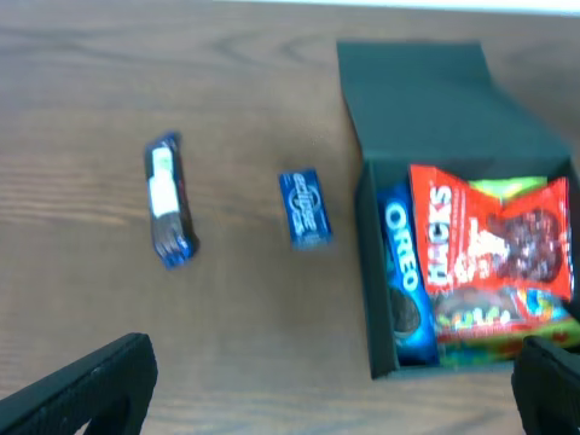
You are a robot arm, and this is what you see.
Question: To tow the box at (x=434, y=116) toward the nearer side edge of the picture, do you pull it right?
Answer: yes

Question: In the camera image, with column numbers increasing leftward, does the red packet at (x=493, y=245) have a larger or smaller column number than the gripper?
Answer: smaller

